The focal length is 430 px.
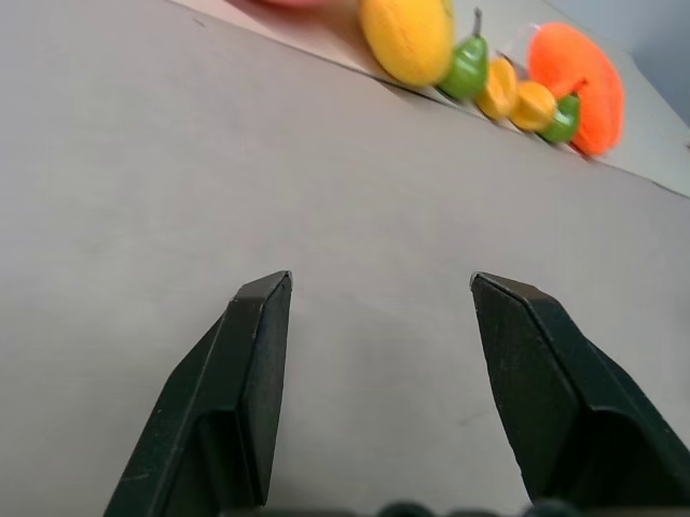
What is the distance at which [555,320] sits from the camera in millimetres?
72

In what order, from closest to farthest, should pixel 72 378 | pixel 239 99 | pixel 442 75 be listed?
pixel 72 378 → pixel 239 99 → pixel 442 75

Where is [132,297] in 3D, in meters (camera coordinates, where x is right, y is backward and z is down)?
(-0.056, -0.111, 0.010)

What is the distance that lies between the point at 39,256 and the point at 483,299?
109 millimetres

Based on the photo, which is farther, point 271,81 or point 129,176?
point 271,81

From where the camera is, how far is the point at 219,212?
0.455 ft

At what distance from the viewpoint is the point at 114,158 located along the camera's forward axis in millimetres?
132

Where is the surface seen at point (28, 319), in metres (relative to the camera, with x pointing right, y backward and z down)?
(-0.073, -0.097, 0.013)

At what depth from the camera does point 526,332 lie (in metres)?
0.074

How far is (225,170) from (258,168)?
13 mm

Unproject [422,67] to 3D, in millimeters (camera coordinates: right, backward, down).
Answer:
(40, -226, -104)

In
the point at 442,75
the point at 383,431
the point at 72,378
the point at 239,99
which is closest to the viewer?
the point at 72,378

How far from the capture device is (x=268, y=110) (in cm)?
18.1

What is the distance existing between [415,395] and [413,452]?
1.6 centimetres

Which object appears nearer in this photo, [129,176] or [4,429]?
[4,429]

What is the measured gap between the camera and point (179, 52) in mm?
176

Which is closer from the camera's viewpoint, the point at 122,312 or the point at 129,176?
the point at 122,312

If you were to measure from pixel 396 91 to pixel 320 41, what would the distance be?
51mm

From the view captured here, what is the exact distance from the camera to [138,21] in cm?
17.6

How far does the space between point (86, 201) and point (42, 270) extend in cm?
2.5

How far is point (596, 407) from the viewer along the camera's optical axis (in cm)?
5.9

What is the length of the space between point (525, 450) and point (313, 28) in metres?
0.236

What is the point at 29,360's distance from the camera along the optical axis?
3.63 inches
